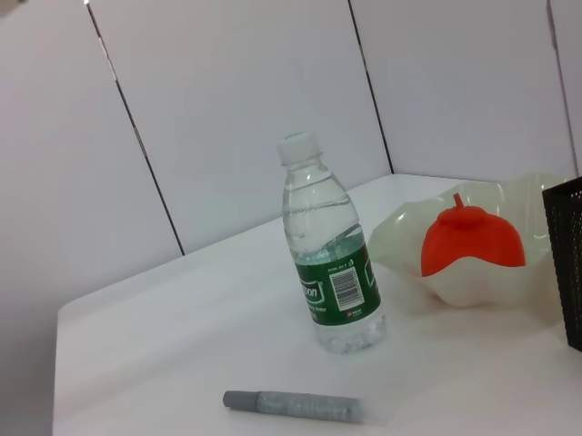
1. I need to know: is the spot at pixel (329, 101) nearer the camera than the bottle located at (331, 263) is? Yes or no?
No
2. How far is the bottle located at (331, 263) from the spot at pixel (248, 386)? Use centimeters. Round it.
12
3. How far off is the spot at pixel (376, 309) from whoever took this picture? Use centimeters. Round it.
44
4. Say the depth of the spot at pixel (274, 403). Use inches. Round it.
15
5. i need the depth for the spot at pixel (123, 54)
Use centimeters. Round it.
83
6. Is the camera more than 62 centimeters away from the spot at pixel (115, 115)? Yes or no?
Yes
